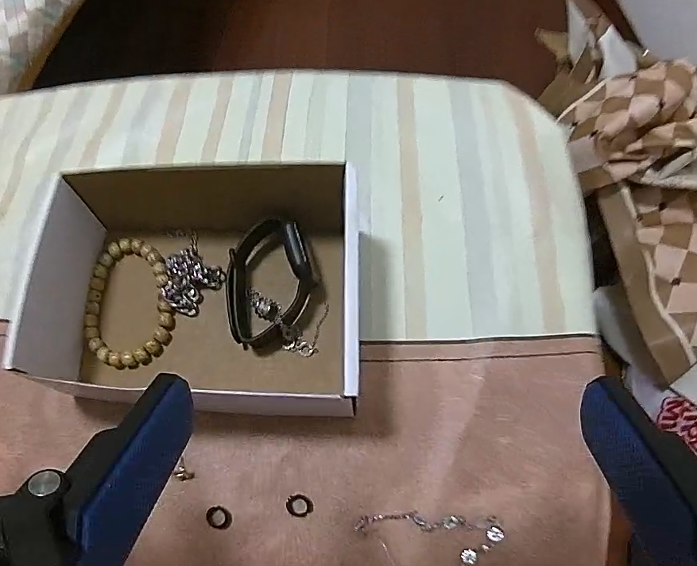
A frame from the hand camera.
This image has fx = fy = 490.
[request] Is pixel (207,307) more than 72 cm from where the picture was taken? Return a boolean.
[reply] false
